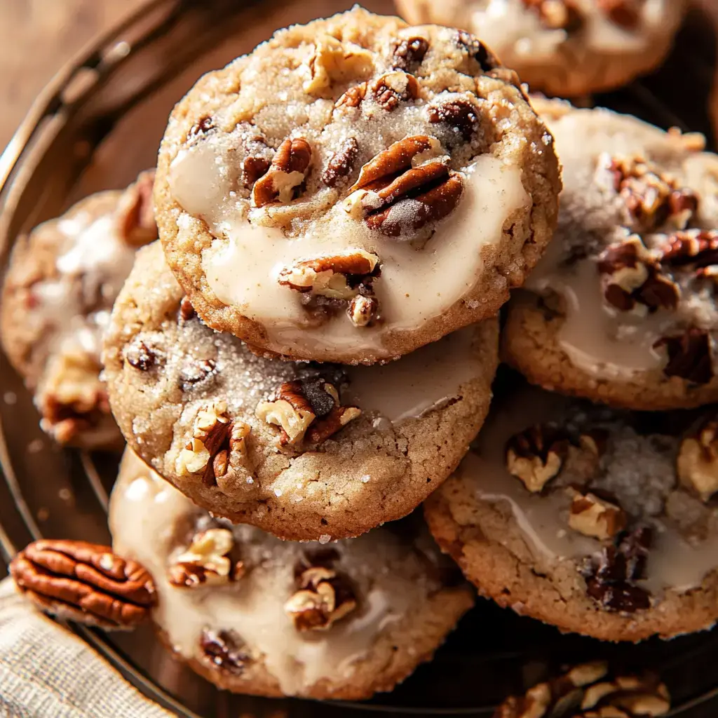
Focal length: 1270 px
distance from camera to the glazed cookie @ (353,188) (millimetres): 241
gripper opening for the glazed cookie @ (353,188) (millimetres): 77
